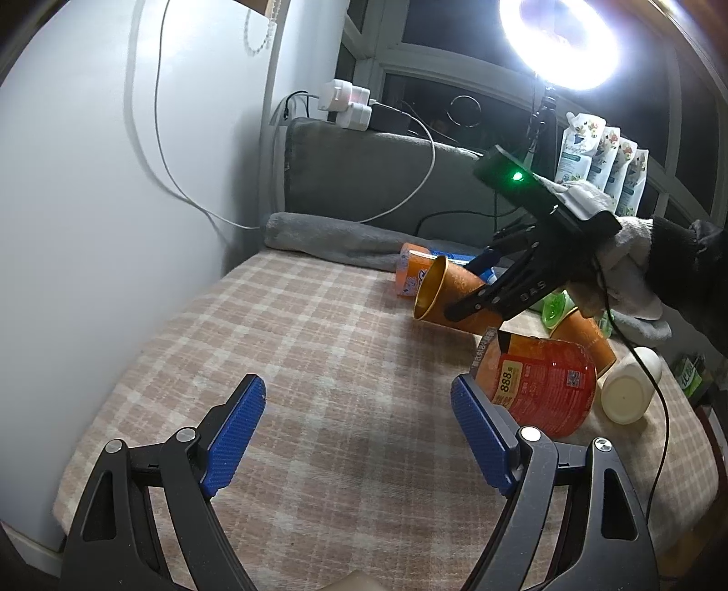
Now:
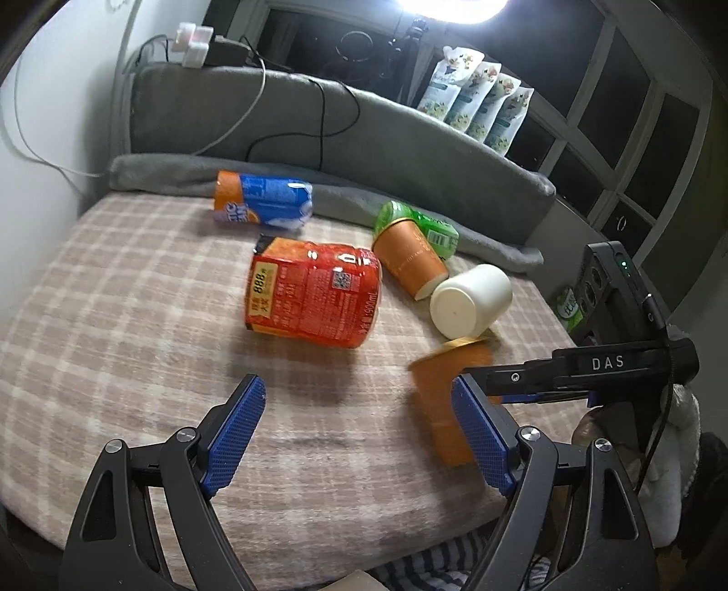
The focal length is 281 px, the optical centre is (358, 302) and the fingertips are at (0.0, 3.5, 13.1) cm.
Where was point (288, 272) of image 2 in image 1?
[531, 371]
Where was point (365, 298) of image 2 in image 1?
[587, 395]
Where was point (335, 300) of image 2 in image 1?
[566, 398]
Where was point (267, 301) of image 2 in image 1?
[510, 399]
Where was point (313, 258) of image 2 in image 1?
[550, 357]
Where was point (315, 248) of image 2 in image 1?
[546, 346]
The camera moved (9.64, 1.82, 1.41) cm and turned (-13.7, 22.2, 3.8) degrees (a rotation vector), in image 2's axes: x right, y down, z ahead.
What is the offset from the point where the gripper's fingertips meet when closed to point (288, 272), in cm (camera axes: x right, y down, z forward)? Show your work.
In image 1: (531, 371)
Lens distortion: too large to triangulate
Estimated depth ≈ 18.6 cm
Right of the camera ≈ -4.8 cm
Down from the camera ≈ -2.0 cm
From the fingertips = (right, down, depth) - fingertips = (-4.8, -2.0, 18.6) - (0.0, 3.5, 13.1) = (-4.8, -5.5, 5.5) cm
Between the fingers? no
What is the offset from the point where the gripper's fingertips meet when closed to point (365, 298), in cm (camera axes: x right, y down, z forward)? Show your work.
In image 1: (587, 395)
Lens distortion: too large to triangulate
Estimated depth ≈ 19.5 cm
Right of the camera = (x - centre x) * depth / focal length = (365 - 358) * 19.5 / 281 = 0.5 cm
Down from the camera = (y - centre y) * depth / focal length = (298 - 302) * 19.5 / 281 = -0.3 cm
From the fingertips = (right, down, depth) - fingertips = (0.5, -0.3, 19.5) - (0.0, 3.5, 13.1) = (0.5, -3.8, 6.4) cm
Between the fingers? no
